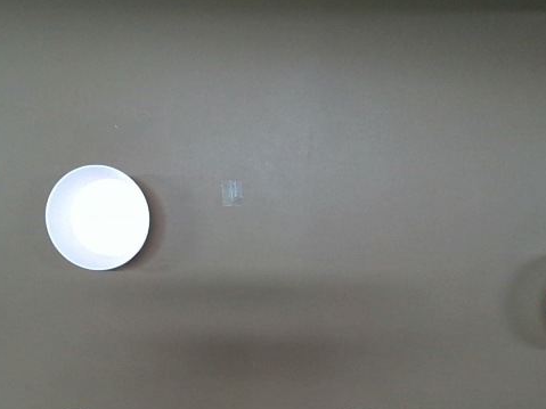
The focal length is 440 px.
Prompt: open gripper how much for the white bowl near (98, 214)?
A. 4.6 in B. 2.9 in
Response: A.

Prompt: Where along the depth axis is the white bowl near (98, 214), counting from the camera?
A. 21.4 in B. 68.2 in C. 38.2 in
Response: A.

